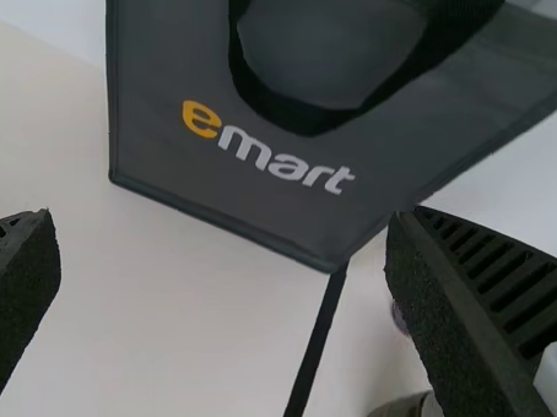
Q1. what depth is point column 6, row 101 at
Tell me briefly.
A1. The depth is 22.1 in.

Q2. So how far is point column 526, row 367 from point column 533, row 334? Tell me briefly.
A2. It comes to 0.3 in.

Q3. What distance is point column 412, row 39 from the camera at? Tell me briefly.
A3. It's about 10.5 in away.

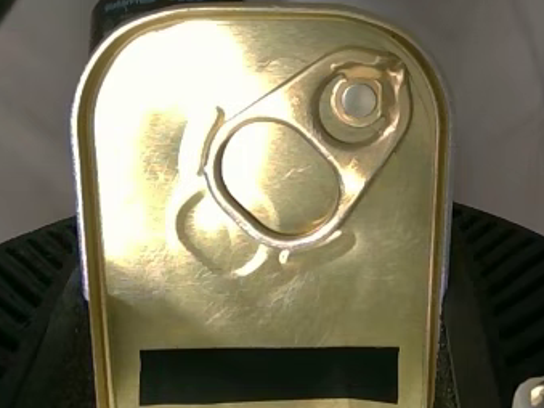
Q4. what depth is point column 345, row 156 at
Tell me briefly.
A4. The depth is 3.5 in.

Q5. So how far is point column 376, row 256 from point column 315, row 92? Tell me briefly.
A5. It comes to 1.0 in.

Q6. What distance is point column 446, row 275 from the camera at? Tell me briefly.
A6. It's about 3.7 in away.

